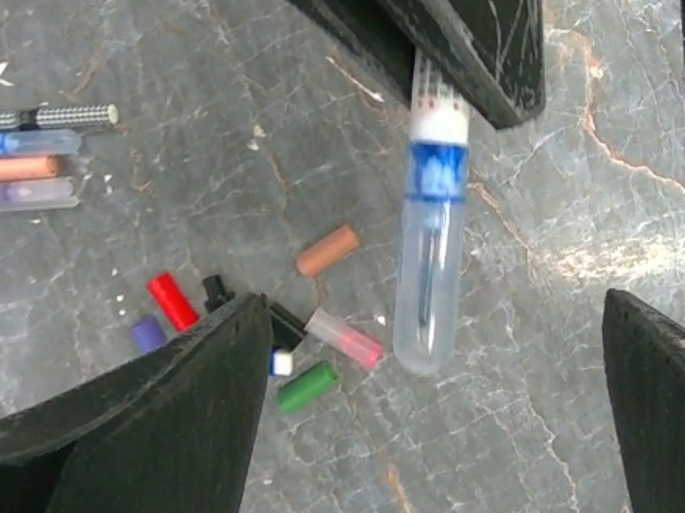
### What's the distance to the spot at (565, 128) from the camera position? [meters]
Estimated at 0.314 m.

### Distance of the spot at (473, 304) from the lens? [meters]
It's roughly 0.336 m from the lens.

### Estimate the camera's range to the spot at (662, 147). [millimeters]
It's 309 mm away.

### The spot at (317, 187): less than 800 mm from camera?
Yes.

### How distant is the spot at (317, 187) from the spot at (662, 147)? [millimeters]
Looks like 171 mm.

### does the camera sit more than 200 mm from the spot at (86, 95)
Yes.

